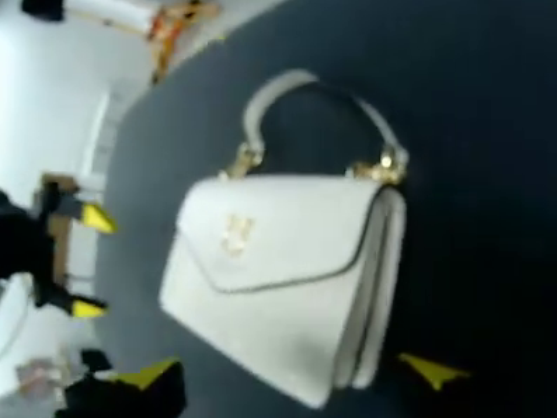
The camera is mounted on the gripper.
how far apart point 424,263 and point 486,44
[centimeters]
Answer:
16.9 centimetres
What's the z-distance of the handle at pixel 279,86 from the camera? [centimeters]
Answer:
29.6 centimetres
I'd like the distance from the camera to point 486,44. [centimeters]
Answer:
15.4 centimetres
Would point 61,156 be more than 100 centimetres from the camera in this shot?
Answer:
Yes
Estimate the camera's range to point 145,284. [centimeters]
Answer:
46.3 centimetres
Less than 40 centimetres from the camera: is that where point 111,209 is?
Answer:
No
